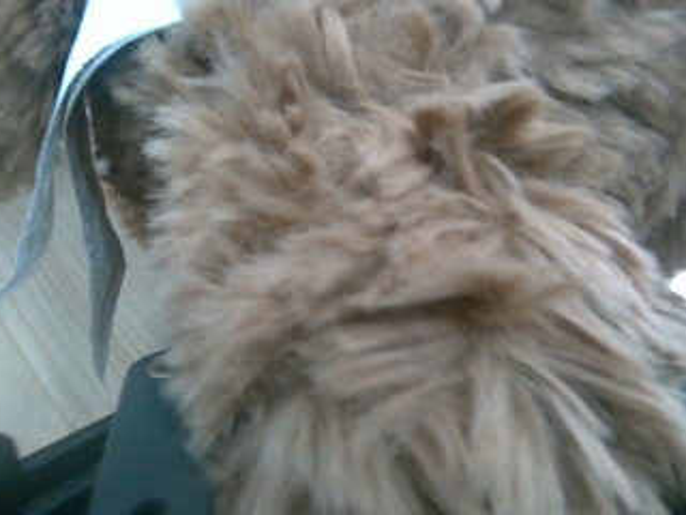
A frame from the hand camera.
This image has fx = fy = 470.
[INFO] measured distance the toy located at (412, 290) to the spot at pixel (241, 52) (centimeters): 5
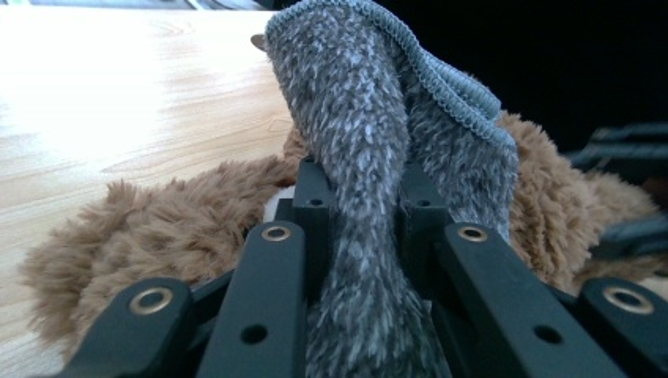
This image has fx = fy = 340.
[INFO] measured distance the spot at pixel (25, 229) to the clamped grey garment located at (371, 158) (centimeters): 19
